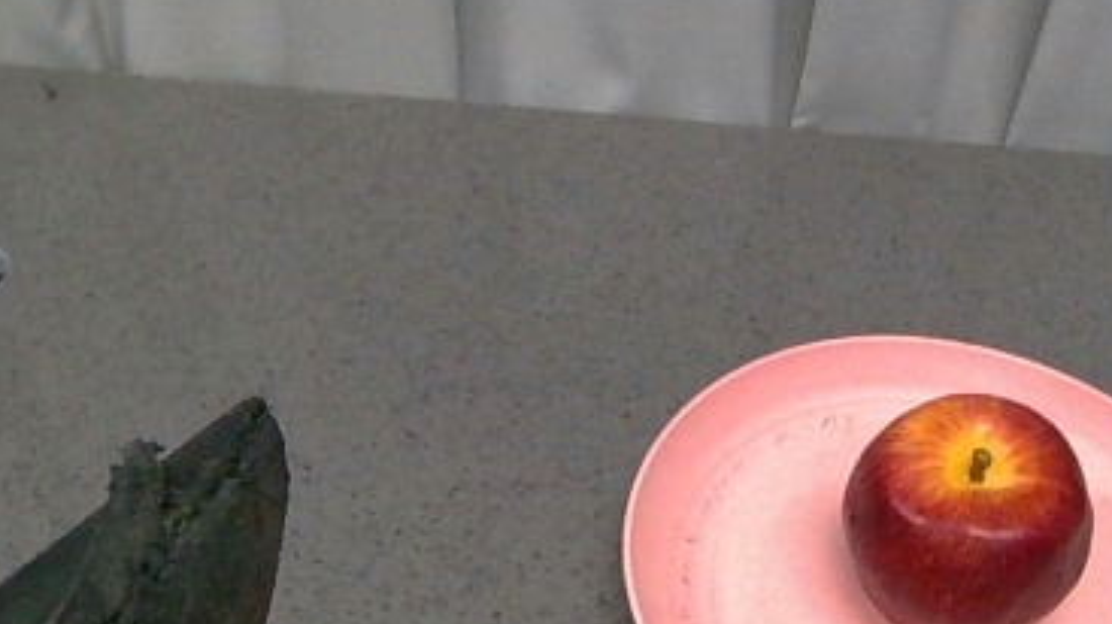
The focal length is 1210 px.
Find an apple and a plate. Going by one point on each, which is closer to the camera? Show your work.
Apple: pixel (968, 519), depth ≈ 37.4 cm
Plate: pixel (759, 598), depth ≈ 42.6 cm
Compare the depths: 37.4 < 42.6
Answer: apple
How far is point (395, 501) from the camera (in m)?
0.46
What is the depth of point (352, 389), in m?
0.52
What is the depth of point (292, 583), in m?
0.43
